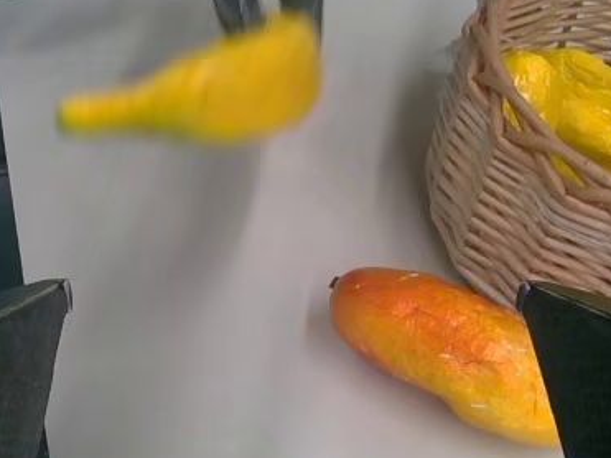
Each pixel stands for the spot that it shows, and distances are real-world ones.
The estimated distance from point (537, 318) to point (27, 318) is 0.07 m.
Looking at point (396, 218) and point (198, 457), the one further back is point (396, 218).
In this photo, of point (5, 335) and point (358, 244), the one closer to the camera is point (5, 335).
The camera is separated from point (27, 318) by 0.08 m.
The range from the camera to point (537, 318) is 0.10 m.
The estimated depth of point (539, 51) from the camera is 0.34 m.
